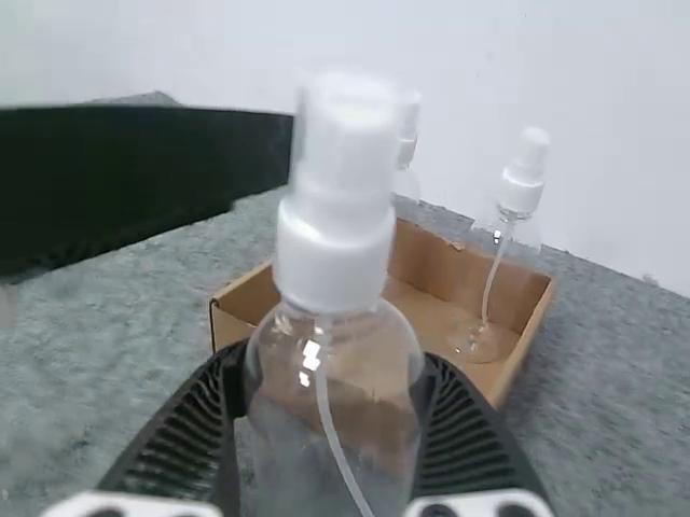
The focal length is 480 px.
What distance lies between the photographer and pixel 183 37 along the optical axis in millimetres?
614

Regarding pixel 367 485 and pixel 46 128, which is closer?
pixel 46 128

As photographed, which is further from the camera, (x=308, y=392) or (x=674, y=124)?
(x=674, y=124)

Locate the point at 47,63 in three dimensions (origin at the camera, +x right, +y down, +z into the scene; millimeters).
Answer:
(-507, -324, 801)

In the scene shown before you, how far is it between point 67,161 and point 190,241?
0.327 m

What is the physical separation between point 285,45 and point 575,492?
0.490 m

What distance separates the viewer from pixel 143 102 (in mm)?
660

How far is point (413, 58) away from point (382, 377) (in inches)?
16.27

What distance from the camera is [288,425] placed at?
107mm

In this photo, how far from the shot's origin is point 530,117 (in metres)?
0.418

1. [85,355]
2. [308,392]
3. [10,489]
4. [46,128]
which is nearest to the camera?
[46,128]

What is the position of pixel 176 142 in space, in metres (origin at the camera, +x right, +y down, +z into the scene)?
(-0.033, -0.022, 0.091)

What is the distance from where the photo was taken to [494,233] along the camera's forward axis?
284mm

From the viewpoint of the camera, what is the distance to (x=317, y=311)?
98 mm

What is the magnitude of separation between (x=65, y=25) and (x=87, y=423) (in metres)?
0.723

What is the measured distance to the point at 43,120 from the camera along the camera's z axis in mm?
77

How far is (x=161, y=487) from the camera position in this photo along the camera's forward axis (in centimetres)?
8.2

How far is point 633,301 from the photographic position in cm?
39.1

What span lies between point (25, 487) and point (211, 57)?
0.520 m

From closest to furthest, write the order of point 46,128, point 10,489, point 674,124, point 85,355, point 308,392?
point 46,128, point 308,392, point 10,489, point 85,355, point 674,124

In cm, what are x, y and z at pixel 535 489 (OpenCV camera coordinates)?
(2.9, 3.8, 8.0)

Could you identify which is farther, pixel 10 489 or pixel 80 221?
pixel 10 489

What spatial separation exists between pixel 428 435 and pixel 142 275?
30.9cm
